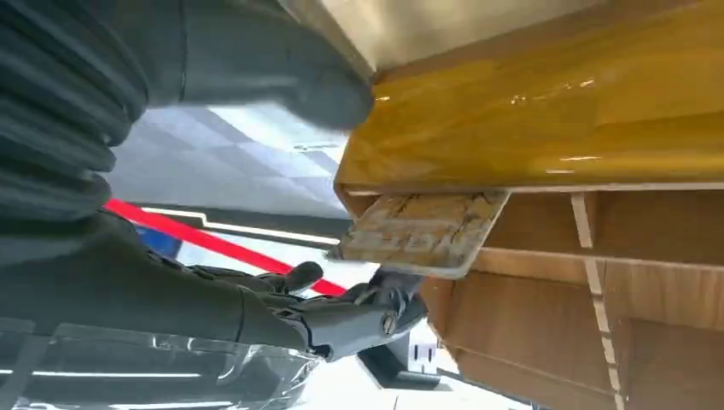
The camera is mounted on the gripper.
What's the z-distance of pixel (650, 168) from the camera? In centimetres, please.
9.4 centimeters
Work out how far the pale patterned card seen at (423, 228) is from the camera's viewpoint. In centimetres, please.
12.6 centimeters
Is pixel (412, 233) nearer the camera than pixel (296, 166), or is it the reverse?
pixel (412, 233)
